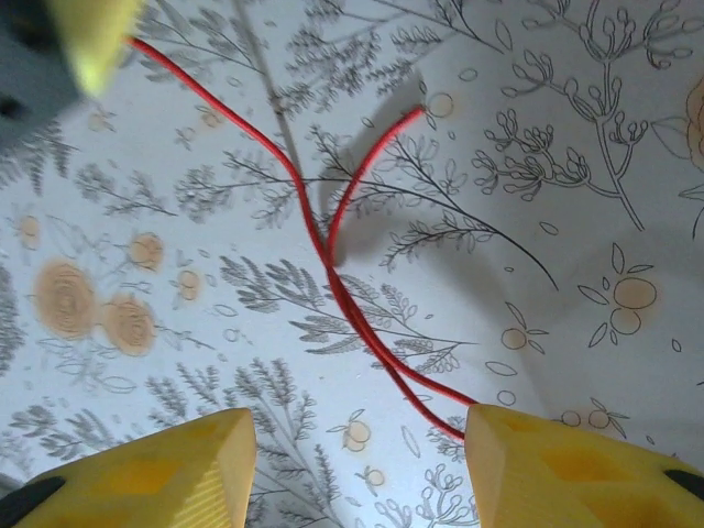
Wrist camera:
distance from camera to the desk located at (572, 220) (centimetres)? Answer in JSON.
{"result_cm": 14.8}
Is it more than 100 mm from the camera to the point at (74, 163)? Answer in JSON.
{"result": true}
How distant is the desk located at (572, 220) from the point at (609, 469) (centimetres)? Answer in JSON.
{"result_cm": 10.0}
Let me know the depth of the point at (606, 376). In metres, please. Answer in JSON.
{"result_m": 0.149}
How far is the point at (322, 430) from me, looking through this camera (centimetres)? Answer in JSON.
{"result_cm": 18.2}
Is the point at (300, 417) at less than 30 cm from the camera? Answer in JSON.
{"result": true}
